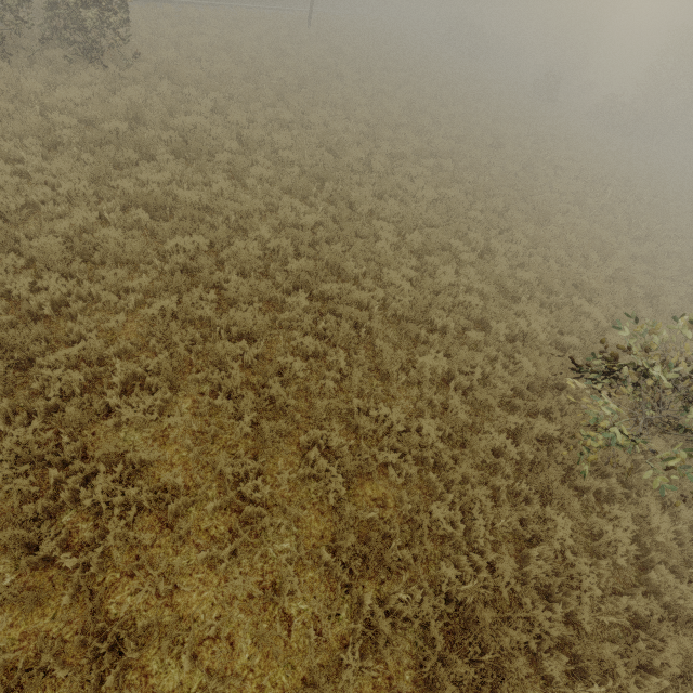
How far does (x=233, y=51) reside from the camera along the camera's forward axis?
16906 mm

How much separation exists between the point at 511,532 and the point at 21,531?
6845 mm

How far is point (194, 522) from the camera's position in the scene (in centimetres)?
479

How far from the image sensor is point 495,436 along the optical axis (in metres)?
6.41

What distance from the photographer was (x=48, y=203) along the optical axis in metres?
7.39

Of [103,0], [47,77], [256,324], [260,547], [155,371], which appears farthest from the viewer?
[103,0]

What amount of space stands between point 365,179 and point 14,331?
1087 cm

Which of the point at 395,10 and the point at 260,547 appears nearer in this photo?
the point at 260,547

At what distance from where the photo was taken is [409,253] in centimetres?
1016

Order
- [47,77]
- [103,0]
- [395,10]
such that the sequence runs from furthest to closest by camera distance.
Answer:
[395,10] → [103,0] → [47,77]

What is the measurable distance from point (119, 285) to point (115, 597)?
5.21 m

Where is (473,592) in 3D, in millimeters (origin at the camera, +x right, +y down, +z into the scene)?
(1680, 3252, 4574)

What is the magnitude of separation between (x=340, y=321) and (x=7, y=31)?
17252mm

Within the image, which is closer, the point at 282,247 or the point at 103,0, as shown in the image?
the point at 282,247

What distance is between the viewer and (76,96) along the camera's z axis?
10336 mm

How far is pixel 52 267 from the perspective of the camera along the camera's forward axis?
21.2 ft

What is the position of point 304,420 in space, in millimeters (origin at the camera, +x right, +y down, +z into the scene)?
(-747, 1330, 6211)

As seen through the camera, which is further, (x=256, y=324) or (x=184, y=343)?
(x=256, y=324)

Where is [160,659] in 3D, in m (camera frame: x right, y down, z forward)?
(-2.08, 3.51, 3.88)

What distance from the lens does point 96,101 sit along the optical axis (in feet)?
35.0

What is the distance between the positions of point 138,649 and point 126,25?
17.8 metres

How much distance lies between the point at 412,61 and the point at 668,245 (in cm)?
2616

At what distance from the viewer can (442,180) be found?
1413 centimetres
